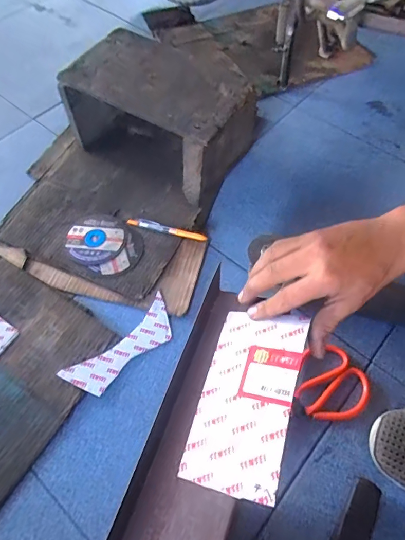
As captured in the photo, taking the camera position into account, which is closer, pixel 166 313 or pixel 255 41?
pixel 166 313

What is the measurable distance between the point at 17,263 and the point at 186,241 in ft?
0.904

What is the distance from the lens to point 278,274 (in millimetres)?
358

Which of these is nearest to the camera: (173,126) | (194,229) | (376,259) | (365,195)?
(376,259)

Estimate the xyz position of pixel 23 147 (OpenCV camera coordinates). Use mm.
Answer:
(-363, -249, 782)

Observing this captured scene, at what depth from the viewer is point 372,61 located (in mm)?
908

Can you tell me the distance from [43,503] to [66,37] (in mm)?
1061

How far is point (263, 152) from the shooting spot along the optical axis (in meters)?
0.770

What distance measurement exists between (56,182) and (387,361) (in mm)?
640

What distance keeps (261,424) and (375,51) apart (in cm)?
95.7

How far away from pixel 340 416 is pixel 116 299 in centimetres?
35.8

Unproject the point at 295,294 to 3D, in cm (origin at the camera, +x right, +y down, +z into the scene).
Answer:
(8.4, 2.2, 34.7)

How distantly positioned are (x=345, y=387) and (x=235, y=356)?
24.7cm

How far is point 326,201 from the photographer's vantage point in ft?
2.339

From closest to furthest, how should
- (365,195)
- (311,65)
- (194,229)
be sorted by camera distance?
(194,229)
(365,195)
(311,65)

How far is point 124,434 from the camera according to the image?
0.504 m

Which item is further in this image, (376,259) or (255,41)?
(255,41)

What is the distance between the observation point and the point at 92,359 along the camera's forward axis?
21.48 inches

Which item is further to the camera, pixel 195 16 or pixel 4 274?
pixel 195 16

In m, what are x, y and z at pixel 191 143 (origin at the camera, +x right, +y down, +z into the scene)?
(-0.016, -0.189, 0.573)

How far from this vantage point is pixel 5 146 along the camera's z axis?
0.782m

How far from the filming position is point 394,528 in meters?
0.448

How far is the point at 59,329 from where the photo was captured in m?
0.573
